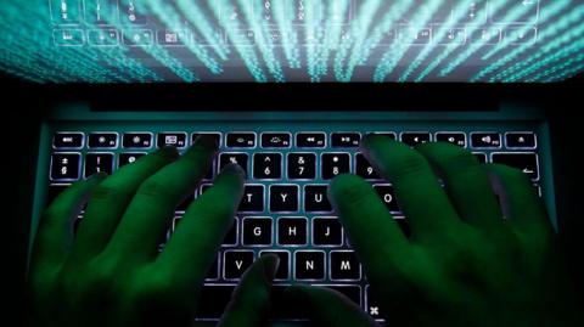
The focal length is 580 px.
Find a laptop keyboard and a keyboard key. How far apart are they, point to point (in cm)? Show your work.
Laptop keyboard: at (281, 196), depth: about 31.8 cm
Keyboard key: at (520, 162), depth: about 32.3 cm
Gap across the image: about 13.4 cm
Depth gap = 32.3 - 31.8 = 0.5 cm
Distance = sqrt(gap across the image^2 + depth gap^2) = sqrt(13.4^2 + 0.5^2) = 13.4 cm
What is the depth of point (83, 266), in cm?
26.9
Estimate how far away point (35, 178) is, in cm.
32.0
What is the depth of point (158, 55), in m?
0.309
